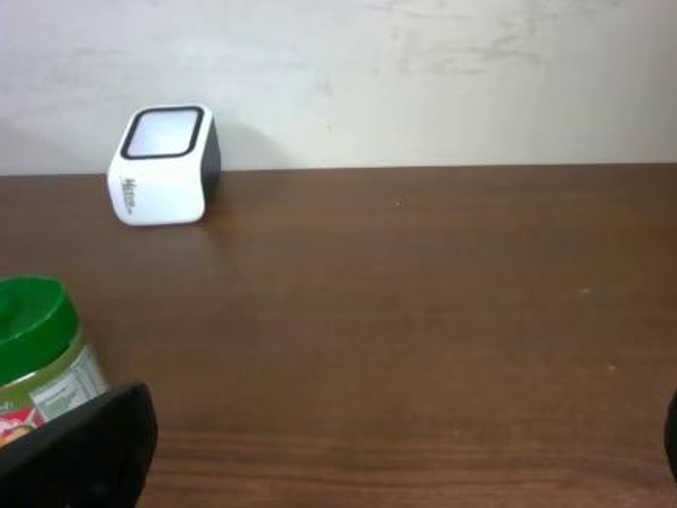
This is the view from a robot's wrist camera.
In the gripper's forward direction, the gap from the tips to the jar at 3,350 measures 12.2 cm.
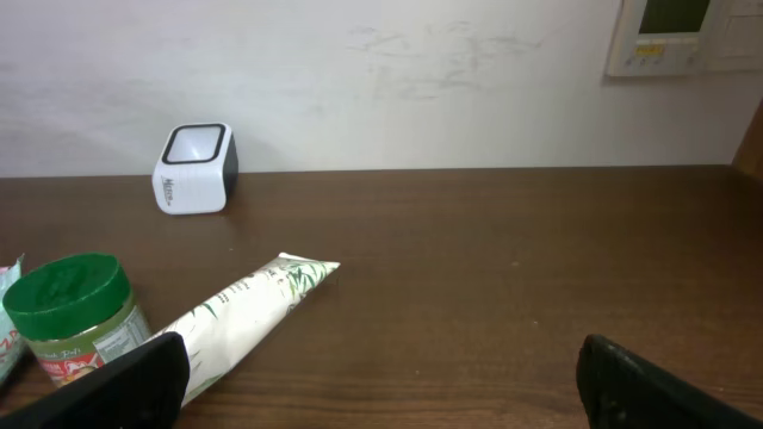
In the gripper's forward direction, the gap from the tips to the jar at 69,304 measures 12.3 cm.
